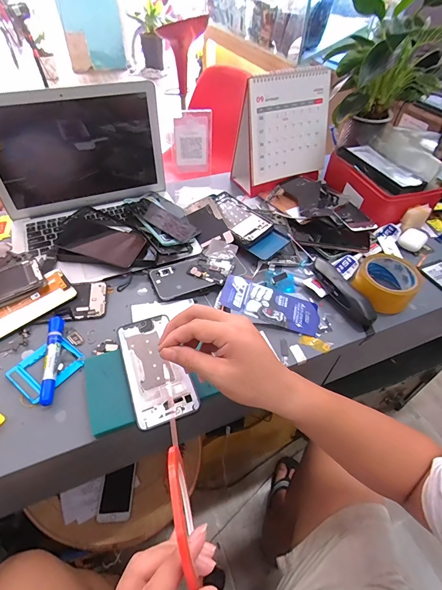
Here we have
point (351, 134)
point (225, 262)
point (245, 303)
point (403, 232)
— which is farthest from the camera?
point (351, 134)

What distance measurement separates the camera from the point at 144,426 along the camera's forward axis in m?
0.367

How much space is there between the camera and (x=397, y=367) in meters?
0.878

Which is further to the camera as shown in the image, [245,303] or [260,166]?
[260,166]

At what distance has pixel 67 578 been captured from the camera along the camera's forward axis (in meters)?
0.467

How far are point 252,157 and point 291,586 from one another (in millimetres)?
784

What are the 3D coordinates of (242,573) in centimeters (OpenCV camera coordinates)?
(5.9, 77.0, 87.0)

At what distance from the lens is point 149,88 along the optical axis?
568mm

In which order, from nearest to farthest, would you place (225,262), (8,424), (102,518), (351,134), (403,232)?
(8,424)
(225,262)
(403,232)
(102,518)
(351,134)

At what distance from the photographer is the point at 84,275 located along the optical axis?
54.2cm

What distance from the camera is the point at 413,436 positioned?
1.276ft

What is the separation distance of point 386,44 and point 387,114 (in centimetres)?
16.3

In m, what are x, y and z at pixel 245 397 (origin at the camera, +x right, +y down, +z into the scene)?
(0.025, 0.104, 0.318)

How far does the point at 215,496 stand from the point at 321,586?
553mm

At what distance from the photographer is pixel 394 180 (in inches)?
24.74

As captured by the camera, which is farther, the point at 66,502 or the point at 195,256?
the point at 66,502

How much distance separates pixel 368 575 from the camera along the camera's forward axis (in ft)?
1.512

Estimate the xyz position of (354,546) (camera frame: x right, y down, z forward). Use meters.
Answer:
(0.205, 0.385, 0.481)

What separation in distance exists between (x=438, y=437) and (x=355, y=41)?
124.0 centimetres

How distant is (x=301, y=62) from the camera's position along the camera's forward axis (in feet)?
6.831

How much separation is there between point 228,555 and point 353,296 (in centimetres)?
85.1

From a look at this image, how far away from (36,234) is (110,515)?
63.2 cm

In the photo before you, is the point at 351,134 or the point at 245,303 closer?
the point at 245,303
